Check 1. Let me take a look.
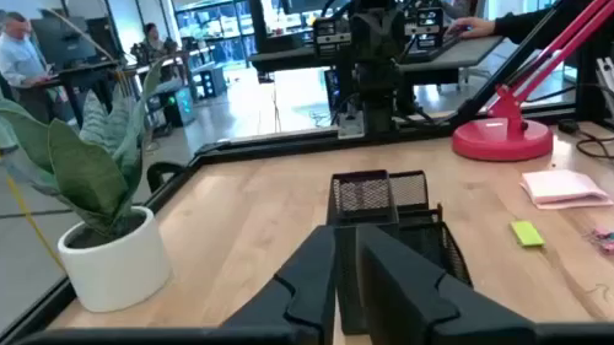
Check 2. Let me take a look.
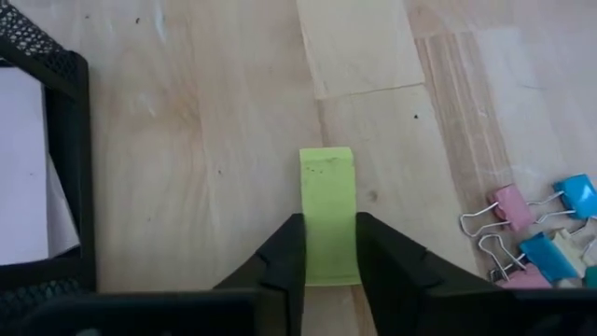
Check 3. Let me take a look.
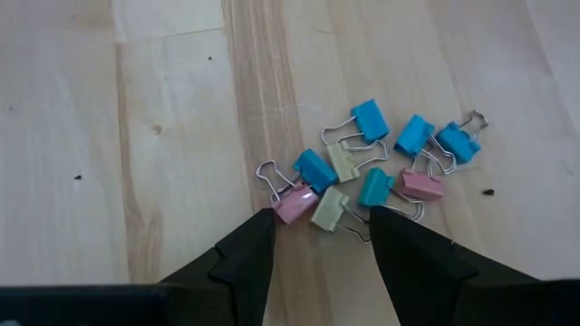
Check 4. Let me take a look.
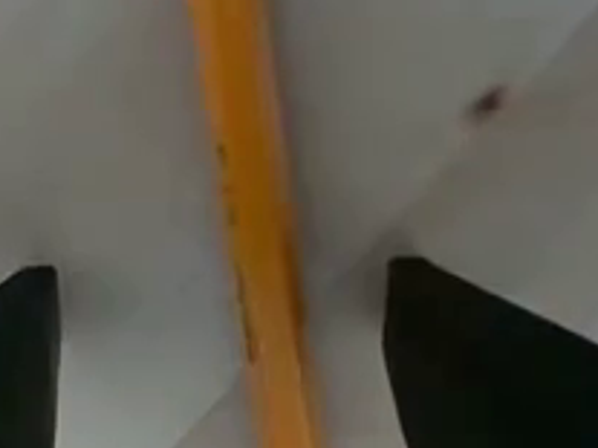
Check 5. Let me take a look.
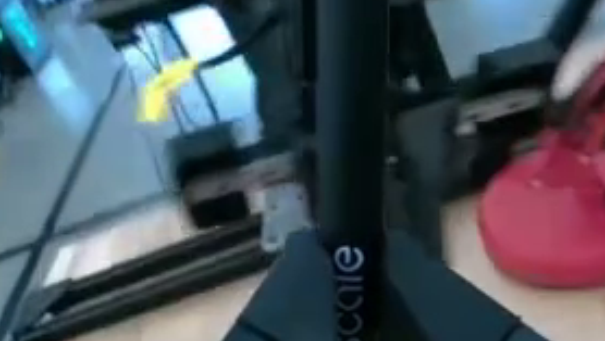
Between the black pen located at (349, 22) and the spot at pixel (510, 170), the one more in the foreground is the black pen located at (349, 22).
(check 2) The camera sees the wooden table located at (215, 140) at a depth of 108 mm.
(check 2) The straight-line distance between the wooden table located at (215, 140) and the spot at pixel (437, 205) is 81 mm.
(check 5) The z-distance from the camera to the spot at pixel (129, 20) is 1193 mm.
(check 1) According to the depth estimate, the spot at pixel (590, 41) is 627 mm from the camera.
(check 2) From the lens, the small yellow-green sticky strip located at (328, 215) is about 99 mm away.
